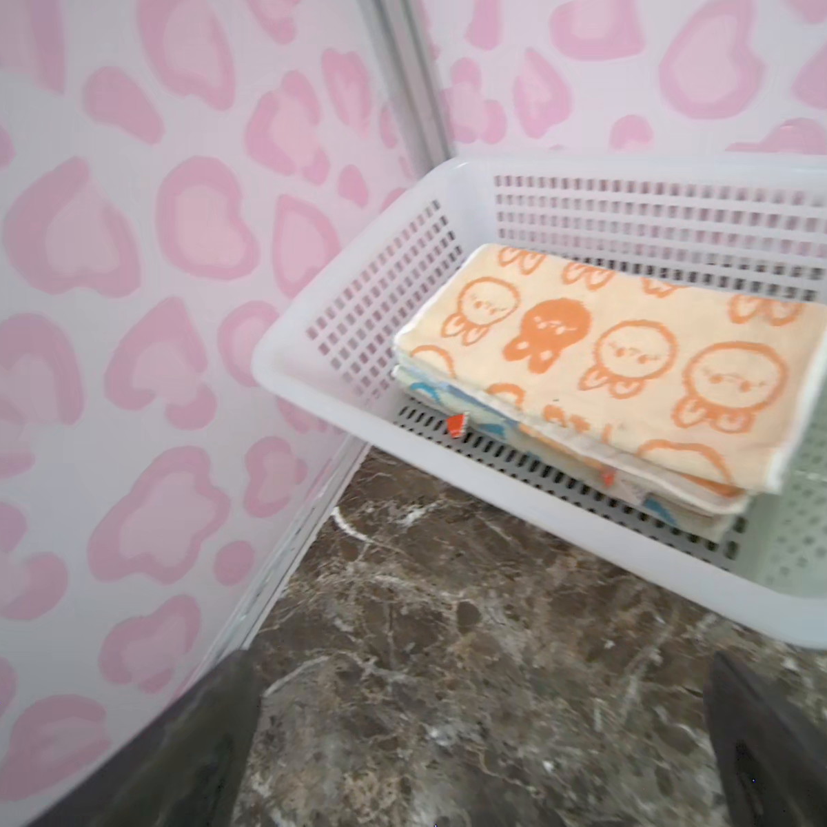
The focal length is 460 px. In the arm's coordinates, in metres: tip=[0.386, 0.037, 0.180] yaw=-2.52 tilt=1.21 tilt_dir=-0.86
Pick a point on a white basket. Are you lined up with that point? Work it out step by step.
White basket: at (654, 166)
Spot straight below the gripper: (559, 781)
Offset right in the picture: about 0.118 m
Offset up in the picture: about 0.307 m
Picture right, in the arm's axes = (cos(yaw), sin(yaw)) = (cos(-2.52), sin(-2.52)) = (-0.813, -0.582)
Picture up, in the arm's axes = (-sin(yaw), cos(yaw)) = (0.582, -0.813)
Move = offset right * picture right + offset up * picture up = 0.118 * (-0.813, -0.582) + 0.307 * (0.582, -0.813) = (0.083, -0.318) m
Goal = tip + move = (0.386, 0.037) + (0.083, -0.318) = (0.469, -0.281) m
Length of the move = sqrt(0.083^2 + (-0.318)^2) = 0.329 m
Lined up (within 0.02 m)? 0.329 >= 0.02, so no
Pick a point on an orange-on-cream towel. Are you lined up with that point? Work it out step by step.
Orange-on-cream towel: at (606, 364)
Spot straight below the gripper: (559, 781)
Offset right in the picture: about 0.061 m
Offset up in the picture: about 0.191 m
Picture right, in the arm's axes = (cos(yaw), sin(yaw)) = (cos(-2.52), sin(-2.52)) = (-0.813, -0.582)
Picture up, in the arm's axes = (-sin(yaw), cos(yaw)) = (0.582, -0.813)
Move = offset right * picture right + offset up * picture up = 0.061 * (-0.813, -0.582) + 0.191 * (0.582, -0.813) = (0.062, -0.191) m
Goal = tip + move = (0.386, 0.037) + (0.062, -0.191) = (0.448, -0.154) m
Length of the move = sqrt(0.062^2 + (-0.191)^2) = 0.201 m
Lined up (within 0.02 m)? 0.201 >= 0.02, so no
